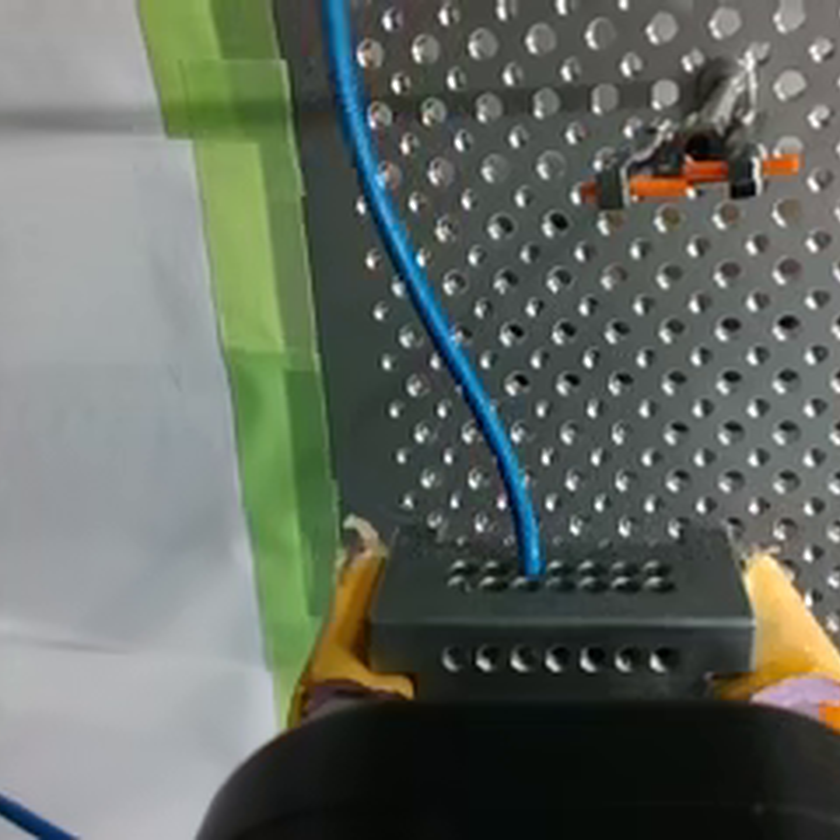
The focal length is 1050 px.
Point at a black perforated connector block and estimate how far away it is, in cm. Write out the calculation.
Pixel: (635, 621)
Opposite edges: (372, 616), (750, 611)
Apparent span = sqrt((750 - 372)**2 + (616 - 611)**2) = 378 px
True span ~ 3.9 cm
Distance = focal length * true span / apparent span = 1050 * 3.9 / 378 = 10.8 cm
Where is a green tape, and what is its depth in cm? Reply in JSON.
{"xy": [211, 36], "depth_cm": 37.0}
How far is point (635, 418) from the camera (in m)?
0.397
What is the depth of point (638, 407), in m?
0.396
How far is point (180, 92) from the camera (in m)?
0.381
